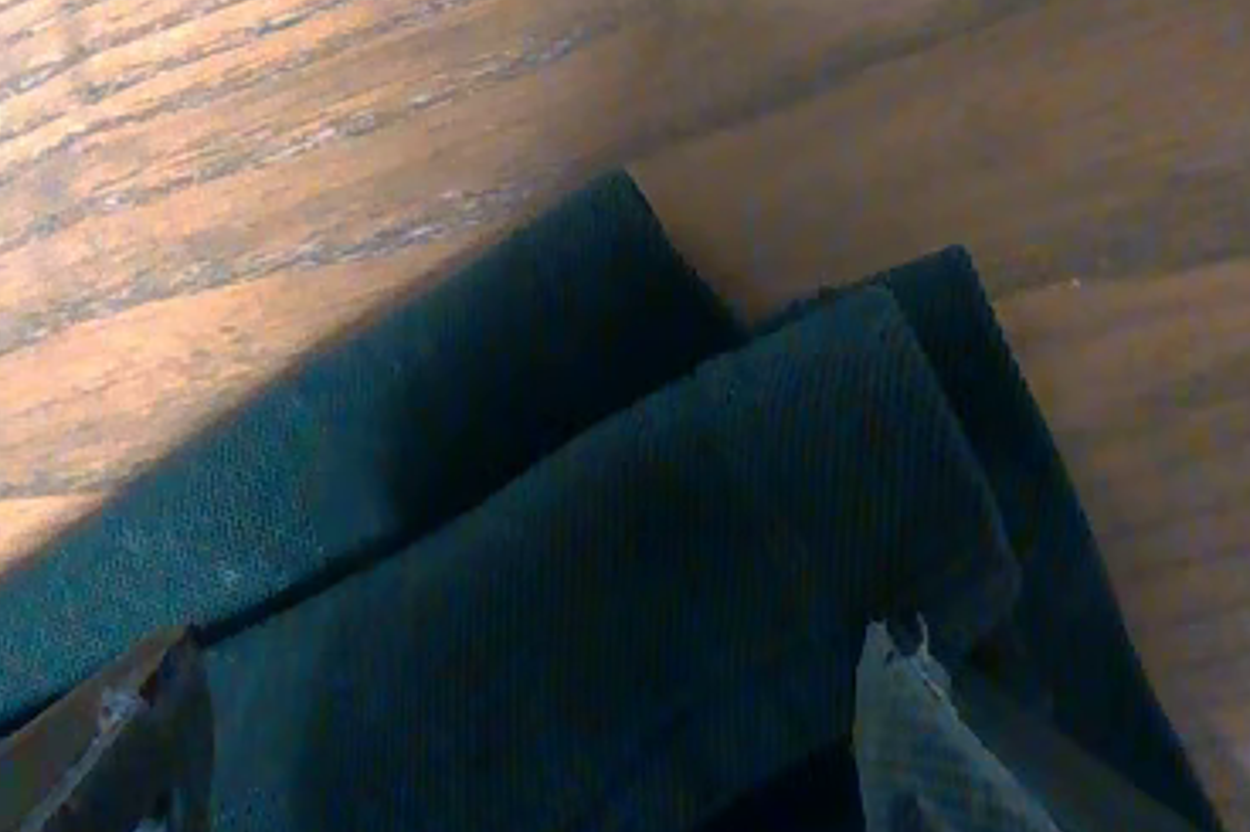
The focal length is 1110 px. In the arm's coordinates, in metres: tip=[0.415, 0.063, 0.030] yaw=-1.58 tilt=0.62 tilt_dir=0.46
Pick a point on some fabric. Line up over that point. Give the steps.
Fabric: at (531, 548)
Spot straight below the gripper: (593, 659)
Error right in the image ≈ -0.007 m
Error up in the image ≈ 0.011 m
Image right, in the arm's axes = (cos(yaw), sin(yaw)) = (cos(-1.58), sin(-1.58)) = (-0.009, -1.000)
Image up, in the arm's axes = (-sin(yaw), cos(yaw)) = (1.000, -0.009)
Move = error right * image right + error up * image up = -0.007 * (-0.009, -1.000) + 0.011 * (1.000, -0.009) = (0.011, 0.007) m
Target = tip + move = (0.415, 0.063) + (0.011, 0.007) = (0.426, 0.070) m
Distance to move = sqrt(0.011^2 + 0.007^2) = 0.013 m
Lined up to begin with (within 0.02 m)? 0.013 < 0.02, so yes
